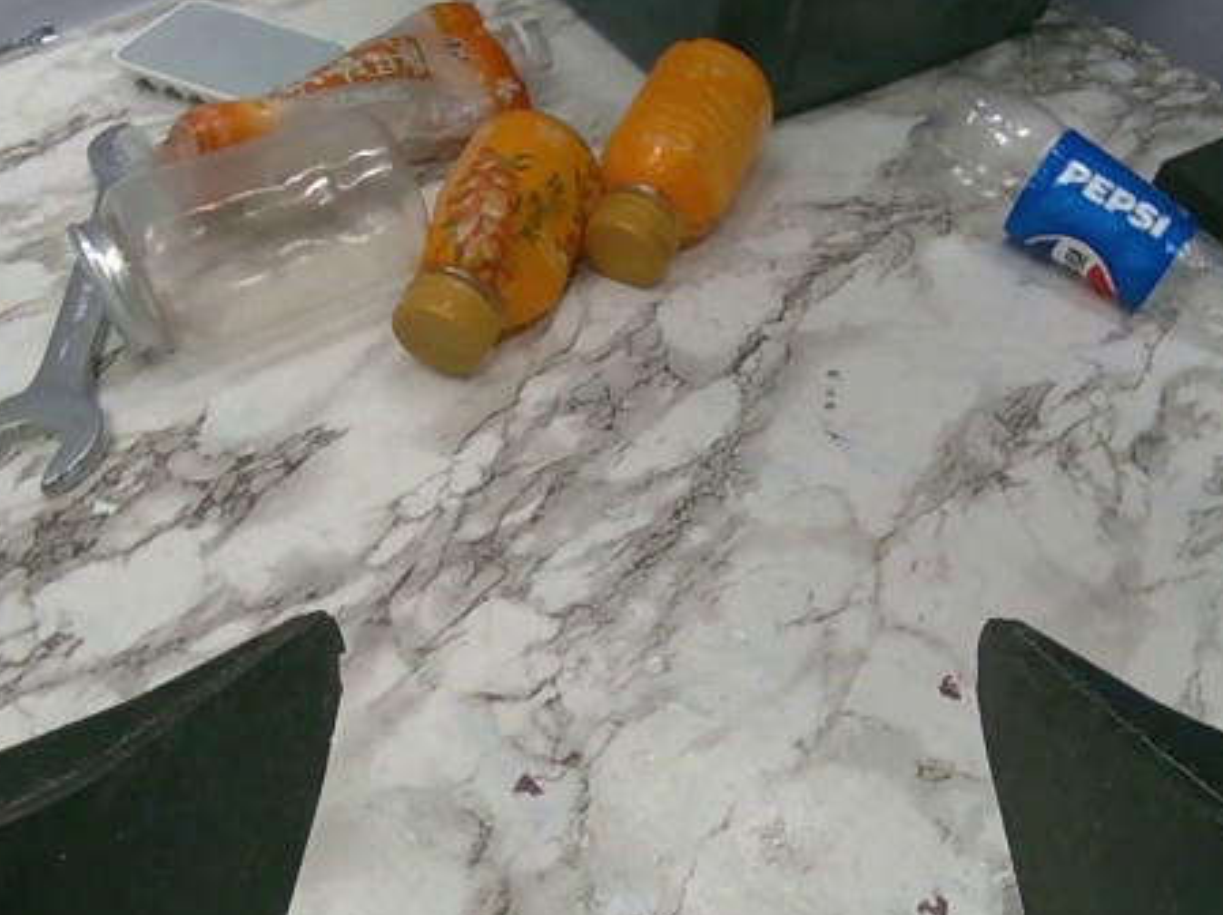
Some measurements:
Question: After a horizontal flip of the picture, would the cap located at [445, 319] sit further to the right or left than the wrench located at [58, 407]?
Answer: Left.

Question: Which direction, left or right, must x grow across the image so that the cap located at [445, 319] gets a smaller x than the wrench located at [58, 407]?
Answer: Left.

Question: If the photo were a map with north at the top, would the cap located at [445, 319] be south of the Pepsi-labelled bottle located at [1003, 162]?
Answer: Yes.

